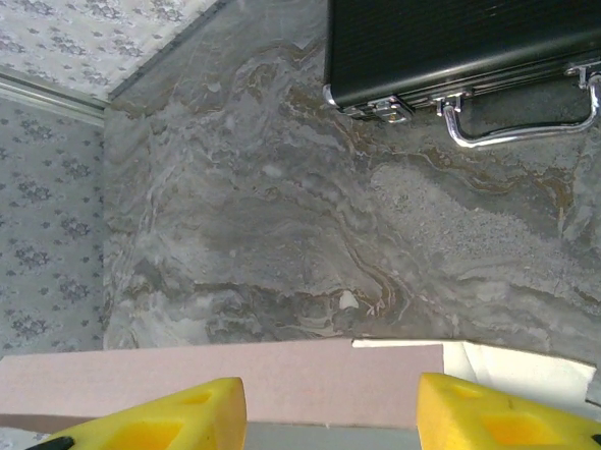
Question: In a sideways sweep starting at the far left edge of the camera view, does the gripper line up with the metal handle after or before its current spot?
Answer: After

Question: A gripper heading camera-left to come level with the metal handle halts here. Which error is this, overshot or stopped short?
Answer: Overshot

